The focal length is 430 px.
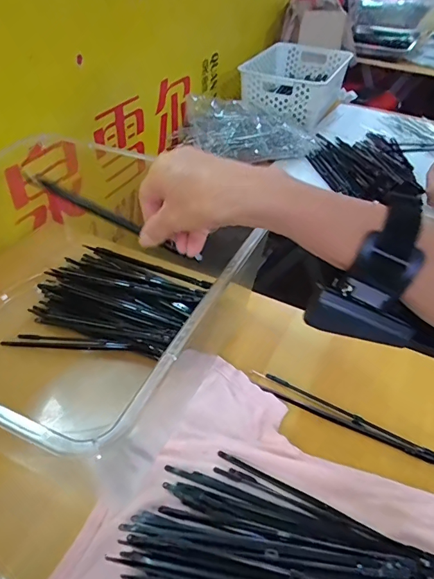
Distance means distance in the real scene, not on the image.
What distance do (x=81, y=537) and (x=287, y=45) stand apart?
1.188 metres

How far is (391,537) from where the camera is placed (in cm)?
31.8

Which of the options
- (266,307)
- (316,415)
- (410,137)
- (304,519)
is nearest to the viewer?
(304,519)

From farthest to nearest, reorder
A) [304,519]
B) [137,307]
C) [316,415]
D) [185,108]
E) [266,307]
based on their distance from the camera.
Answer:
[185,108]
[266,307]
[137,307]
[316,415]
[304,519]

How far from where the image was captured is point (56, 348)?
43.3 centimetres

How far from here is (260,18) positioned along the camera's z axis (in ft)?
3.703

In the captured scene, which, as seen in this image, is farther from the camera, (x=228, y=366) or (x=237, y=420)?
(x=228, y=366)

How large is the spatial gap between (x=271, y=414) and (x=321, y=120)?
763mm

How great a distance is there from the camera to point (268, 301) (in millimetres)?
500

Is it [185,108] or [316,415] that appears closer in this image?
[316,415]

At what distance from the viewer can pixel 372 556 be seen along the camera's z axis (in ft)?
0.932

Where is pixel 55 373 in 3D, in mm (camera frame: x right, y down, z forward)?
(-158, 82, 419)

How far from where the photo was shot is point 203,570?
0.277 m

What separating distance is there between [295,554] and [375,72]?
1536mm

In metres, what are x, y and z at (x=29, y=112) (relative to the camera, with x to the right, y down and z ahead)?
(-0.411, -0.390, 0.943)

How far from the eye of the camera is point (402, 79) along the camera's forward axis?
143.3cm

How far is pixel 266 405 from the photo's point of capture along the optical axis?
39.2 centimetres

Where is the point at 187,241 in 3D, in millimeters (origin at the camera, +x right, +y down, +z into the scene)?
(-25, -40, 357)

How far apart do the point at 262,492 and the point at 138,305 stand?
8.52 inches

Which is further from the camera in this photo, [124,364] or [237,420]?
[124,364]

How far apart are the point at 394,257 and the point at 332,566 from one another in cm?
20.1

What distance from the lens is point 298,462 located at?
1.149 ft

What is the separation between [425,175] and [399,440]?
20.79 inches
